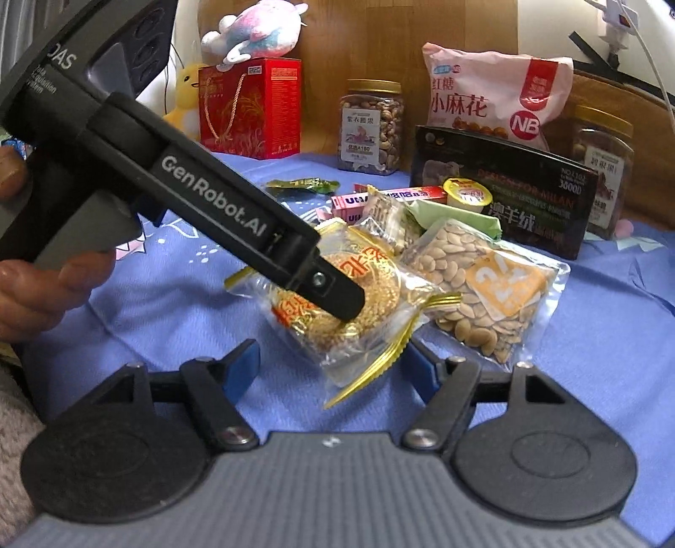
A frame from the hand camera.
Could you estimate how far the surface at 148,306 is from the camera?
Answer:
About 7.8 inches.
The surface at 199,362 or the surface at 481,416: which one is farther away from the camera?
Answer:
The surface at 481,416.
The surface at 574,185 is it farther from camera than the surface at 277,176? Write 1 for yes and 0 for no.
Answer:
0
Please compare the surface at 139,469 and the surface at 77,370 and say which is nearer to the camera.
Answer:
The surface at 139,469.
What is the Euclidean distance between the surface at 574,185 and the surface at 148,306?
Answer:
About 14.2 inches.
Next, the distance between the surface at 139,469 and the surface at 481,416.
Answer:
About 4.9 inches.
